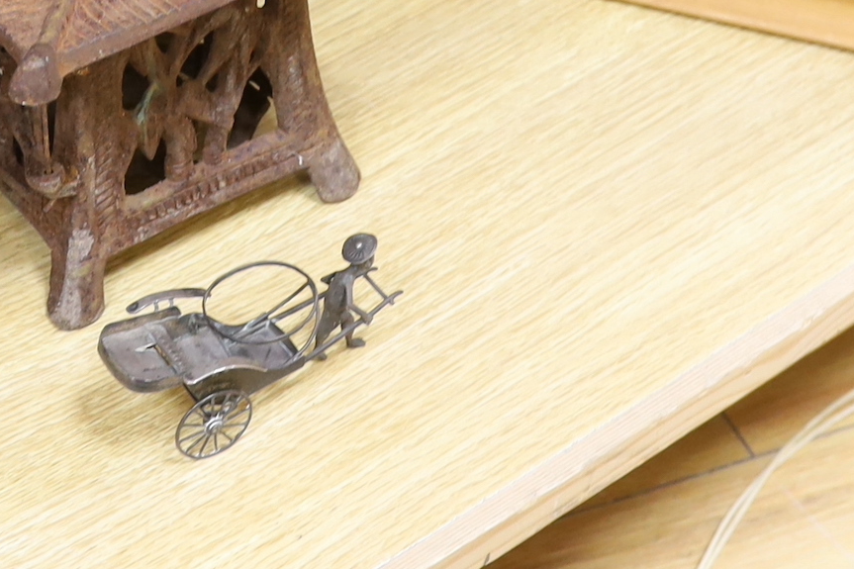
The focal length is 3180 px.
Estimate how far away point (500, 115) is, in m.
1.182
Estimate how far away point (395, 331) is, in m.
1.097
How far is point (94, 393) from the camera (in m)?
1.074
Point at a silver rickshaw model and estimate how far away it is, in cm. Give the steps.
Pixel: (241, 343)
Edges: (126, 386), (402, 291)
Size in the image = √((402 - 126)² + (386 - 291)²) = 292 px
True size ≈ 9.7 cm
Distance from the camera = focal length · true size / size in the image = 3180 · 9.7 / 292 = 105.6 cm
